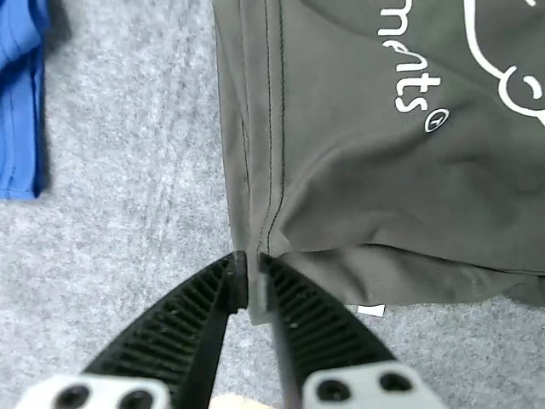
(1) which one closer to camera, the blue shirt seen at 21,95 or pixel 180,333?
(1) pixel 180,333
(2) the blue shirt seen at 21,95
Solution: 1
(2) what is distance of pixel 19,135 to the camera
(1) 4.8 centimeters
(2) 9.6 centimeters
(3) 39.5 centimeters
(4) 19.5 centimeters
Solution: 4
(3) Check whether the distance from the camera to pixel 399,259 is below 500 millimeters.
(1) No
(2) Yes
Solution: 2
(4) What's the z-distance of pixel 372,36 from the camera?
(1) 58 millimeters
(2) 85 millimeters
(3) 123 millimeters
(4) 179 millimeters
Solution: 4
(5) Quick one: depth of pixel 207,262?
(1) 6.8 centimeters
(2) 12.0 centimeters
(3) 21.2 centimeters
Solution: 3
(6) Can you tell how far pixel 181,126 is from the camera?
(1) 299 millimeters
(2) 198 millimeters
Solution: 2
